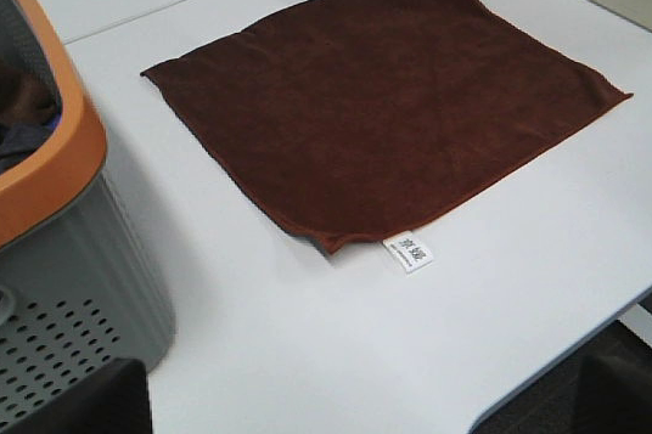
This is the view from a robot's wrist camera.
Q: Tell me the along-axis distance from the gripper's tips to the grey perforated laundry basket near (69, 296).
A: 17.4 centimeters
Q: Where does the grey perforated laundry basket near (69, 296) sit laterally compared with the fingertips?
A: left: 14.3 centimeters
